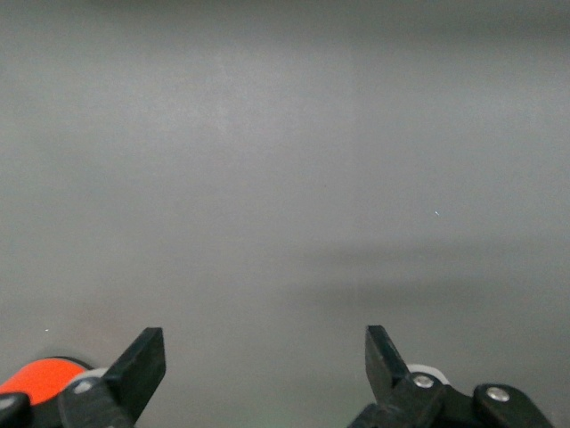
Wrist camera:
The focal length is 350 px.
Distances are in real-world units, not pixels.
How far is point 120,363 located from point 248,23? No need to be exact. Tell me briefly. The distance is about 547 mm.
How far off is point 471,174 from point 243,252? No need to be exact. Tell me briefly. Close to 400 mm.
So which is further, point 243,252 or point 120,363? Tell me briefly. Point 243,252 is the more distant one.
Distance between point 151,143 and point 514,349 please
No need to be exact. Tell me briefly. I'd say 722 mm.
Is point 514,349 less than 1200 mm out from the lens? (yes/no) yes
Point 471,174 is how far from the camera? No need to be exact. Tell me briefly. 562 mm.
How far into the scene is point 95,232, counting from the camera? No need to be exact. Tell me briefly. Maybe 594 mm.
Please report the distance between the lens and point 248,23. No need to be exact. Tell me briefly. Approximately 536 mm.
